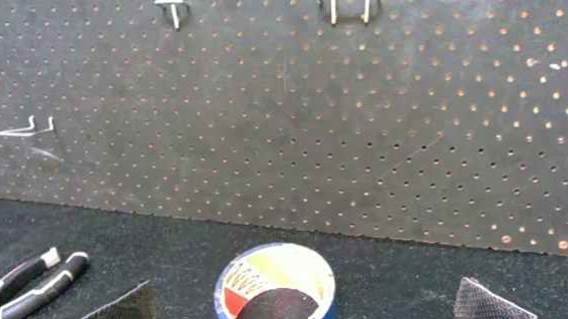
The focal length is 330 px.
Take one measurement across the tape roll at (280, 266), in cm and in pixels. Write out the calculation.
Real size ≈ 8.4 cm
Edges: (215, 302), (333, 302)
Apparent size = 333 − 215 = 118 px
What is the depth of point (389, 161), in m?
0.328
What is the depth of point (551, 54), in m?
0.263
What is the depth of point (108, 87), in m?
0.367
